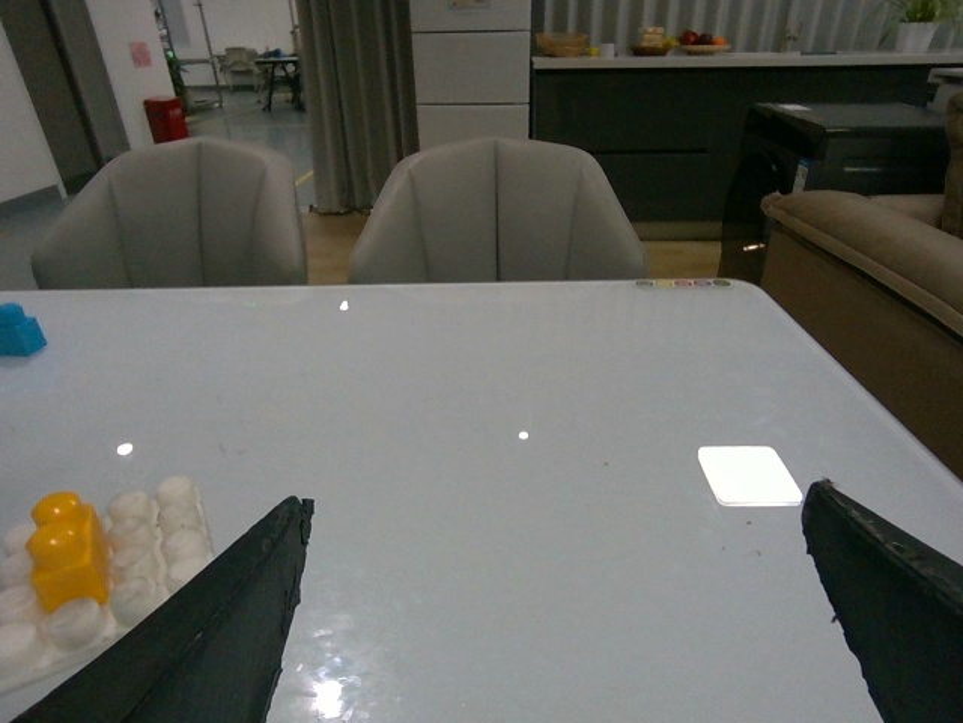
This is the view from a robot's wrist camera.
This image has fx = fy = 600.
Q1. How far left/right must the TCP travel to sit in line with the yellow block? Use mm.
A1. Approximately 260 mm left.

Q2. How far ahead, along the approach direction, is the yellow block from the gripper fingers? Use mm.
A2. That'd be 180 mm.

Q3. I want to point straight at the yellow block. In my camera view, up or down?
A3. Down, in its own frame.

